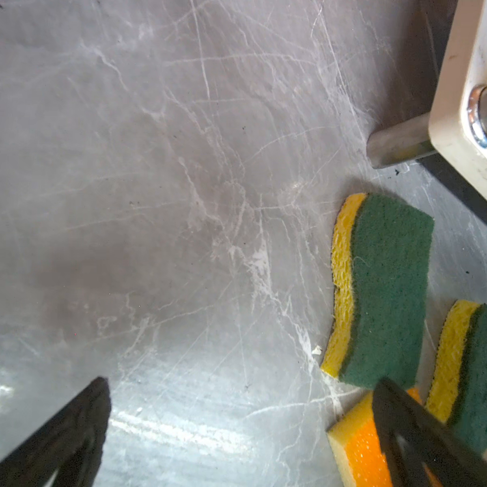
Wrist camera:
Query: If the image were wrongly displayed as its mirror image, which way would one look from the wavy sponge at (380, 247) to find the green sponge at (475, 420), right or left?
Result: Left.
Query: To centre the green sponge at (475, 420) in the frame, would a left or right pan of the camera help?
Result: Right.
Query: After exchanging the two side halves of this picture, would the right half contain the wavy sponge at (380, 247)?
Result: No.
